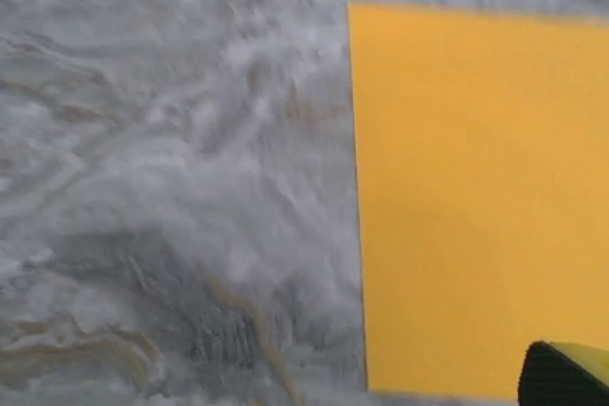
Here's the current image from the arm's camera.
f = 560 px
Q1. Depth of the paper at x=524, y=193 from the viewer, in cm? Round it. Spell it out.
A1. twenty-three centimetres

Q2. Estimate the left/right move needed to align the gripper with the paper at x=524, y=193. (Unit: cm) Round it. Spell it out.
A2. eleven centimetres to the right

